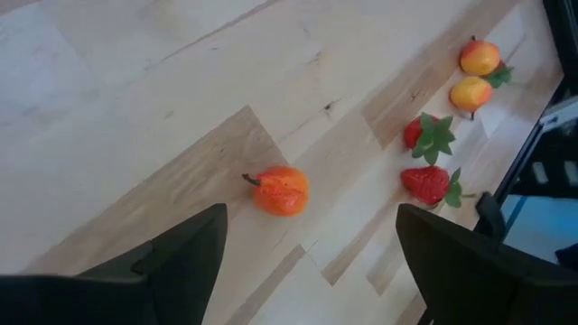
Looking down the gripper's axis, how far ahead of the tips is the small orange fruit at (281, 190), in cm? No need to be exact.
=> about 5 cm
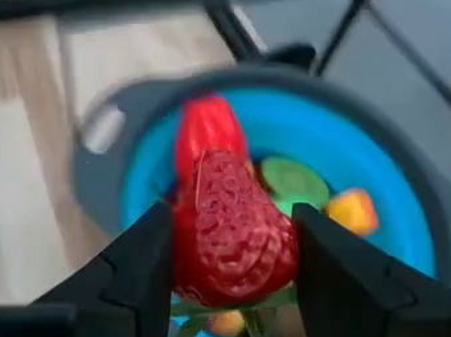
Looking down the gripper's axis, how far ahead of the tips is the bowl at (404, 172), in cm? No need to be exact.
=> about 15 cm
